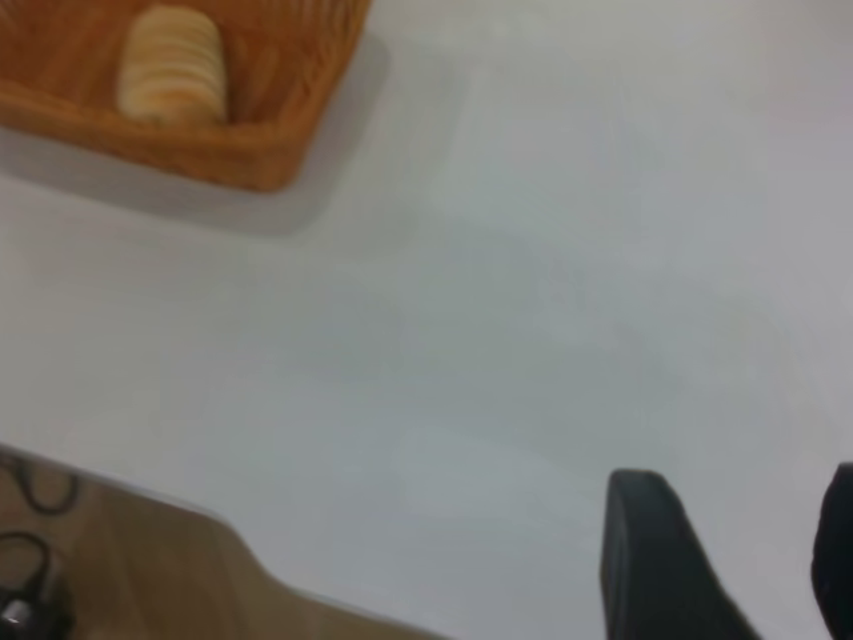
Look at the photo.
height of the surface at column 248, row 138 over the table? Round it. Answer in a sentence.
The surface at column 248, row 138 is 0.09 metres above the table.
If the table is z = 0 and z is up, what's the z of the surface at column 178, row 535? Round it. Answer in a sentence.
Measured up from the table, the surface at column 178, row 535 is at 0.00 metres.
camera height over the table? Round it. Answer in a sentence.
The lens's height over the table is 0.45 metres.
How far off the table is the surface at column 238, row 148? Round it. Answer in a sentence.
Relative to the table, the height of the surface at column 238, row 148 is 0.09 metres.
